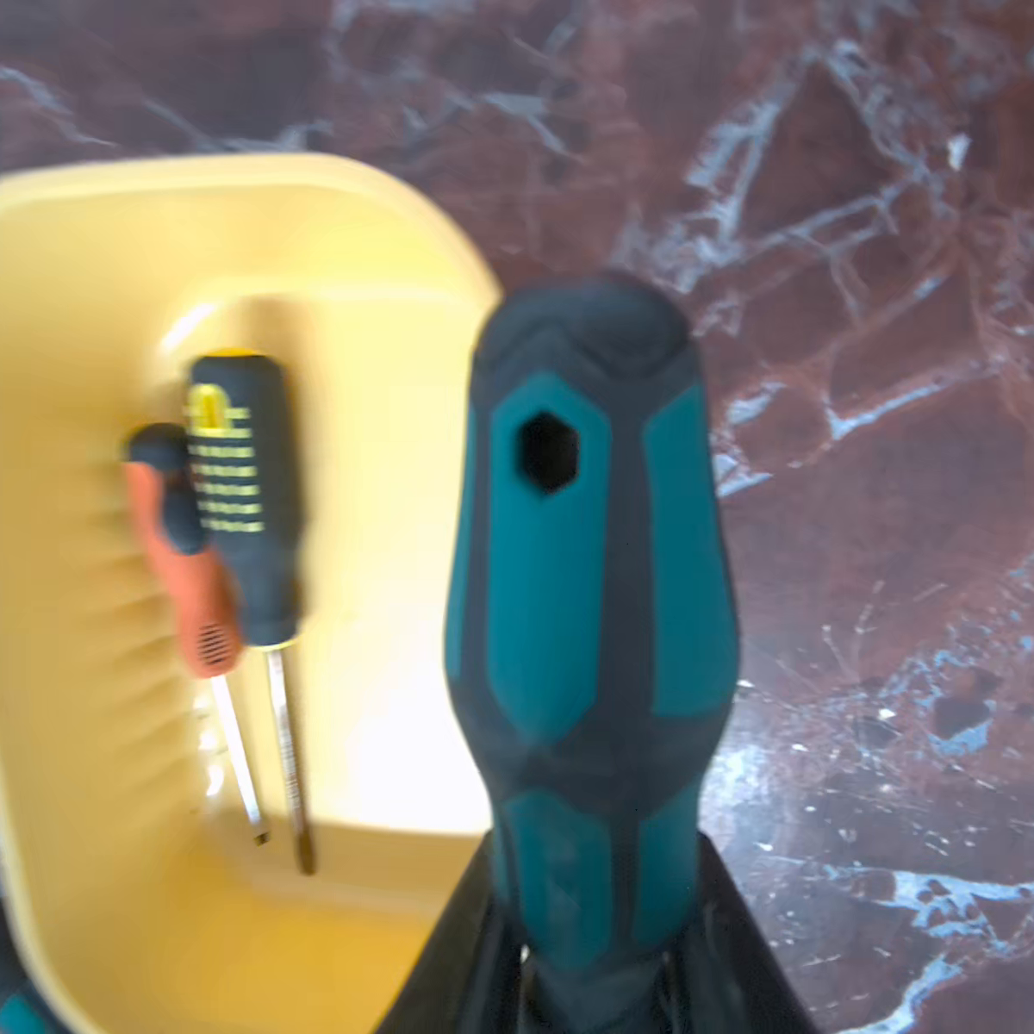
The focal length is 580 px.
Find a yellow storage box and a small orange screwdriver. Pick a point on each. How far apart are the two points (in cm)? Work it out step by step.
Yellow storage box: pixel (90, 274), depth ≈ 16.3 cm
Small orange screwdriver: pixel (188, 565), depth ≈ 19.8 cm
Offset across the image ≈ 7.9 cm
Depth offset = 19.8 − 16.3 = 3.5 cm
Distance = √(offset across the image² + depth offset²) = √(7.9² + 3.5²) = 8.6 cm
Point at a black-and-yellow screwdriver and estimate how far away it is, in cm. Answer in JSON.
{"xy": [245, 464], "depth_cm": 18.0}
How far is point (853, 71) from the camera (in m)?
0.162
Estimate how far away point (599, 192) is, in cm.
17.8
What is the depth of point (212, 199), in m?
0.139
